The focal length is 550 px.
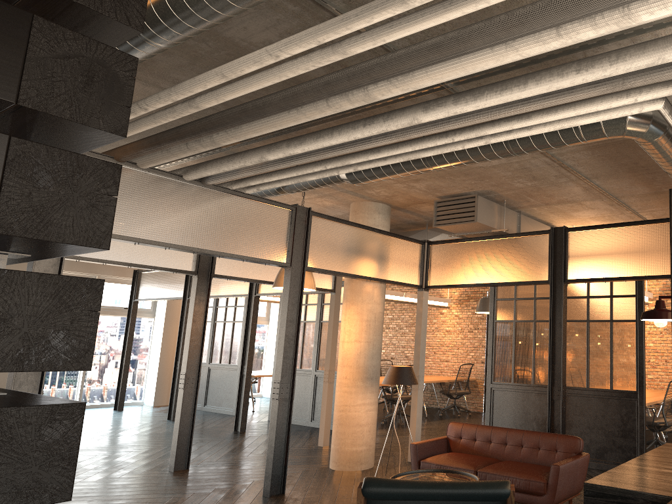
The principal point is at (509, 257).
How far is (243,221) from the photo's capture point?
496 cm

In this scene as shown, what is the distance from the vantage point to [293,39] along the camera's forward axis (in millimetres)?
2470

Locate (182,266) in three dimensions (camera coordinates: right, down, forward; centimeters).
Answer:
(-363, 10, 607)

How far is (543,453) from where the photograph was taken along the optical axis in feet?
16.4

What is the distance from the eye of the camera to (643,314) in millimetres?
2636

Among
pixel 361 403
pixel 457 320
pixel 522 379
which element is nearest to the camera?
pixel 361 403

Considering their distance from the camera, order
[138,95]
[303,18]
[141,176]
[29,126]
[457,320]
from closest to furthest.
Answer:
1. [29,126]
2. [303,18]
3. [138,95]
4. [141,176]
5. [457,320]

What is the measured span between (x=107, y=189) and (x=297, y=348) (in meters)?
3.77

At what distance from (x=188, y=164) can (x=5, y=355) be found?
437 cm

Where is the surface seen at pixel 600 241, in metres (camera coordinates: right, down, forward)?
(0.97, -0.17, 5.84)

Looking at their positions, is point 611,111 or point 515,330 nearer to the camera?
point 611,111

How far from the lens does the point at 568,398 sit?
6.87 meters

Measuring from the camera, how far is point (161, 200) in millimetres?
4369

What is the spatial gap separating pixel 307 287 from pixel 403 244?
1395 mm

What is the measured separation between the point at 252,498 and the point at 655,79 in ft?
15.9

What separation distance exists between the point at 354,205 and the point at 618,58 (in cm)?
474

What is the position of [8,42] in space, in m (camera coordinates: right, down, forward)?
(-1.46, -0.62, 1.59)

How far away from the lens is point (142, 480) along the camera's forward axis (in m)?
5.46

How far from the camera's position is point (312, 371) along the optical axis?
9375mm

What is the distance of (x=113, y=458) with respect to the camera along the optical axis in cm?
640

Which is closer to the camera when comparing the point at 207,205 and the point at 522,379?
the point at 207,205

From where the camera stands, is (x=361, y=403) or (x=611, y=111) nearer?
(x=611, y=111)

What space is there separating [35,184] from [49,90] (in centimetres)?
29
